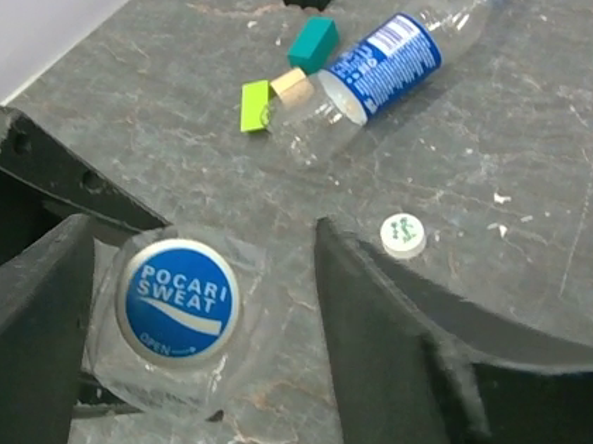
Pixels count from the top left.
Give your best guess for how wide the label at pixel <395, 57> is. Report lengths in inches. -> 2.0 inches
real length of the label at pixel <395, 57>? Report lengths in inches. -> 2.9 inches
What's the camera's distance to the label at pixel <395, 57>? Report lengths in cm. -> 46.4 centimetres
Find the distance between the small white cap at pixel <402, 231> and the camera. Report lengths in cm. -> 42.3 centimetres
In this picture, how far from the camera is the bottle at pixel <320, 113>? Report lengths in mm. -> 484 millimetres
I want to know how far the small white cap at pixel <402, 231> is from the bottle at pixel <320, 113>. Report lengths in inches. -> 4.5 inches
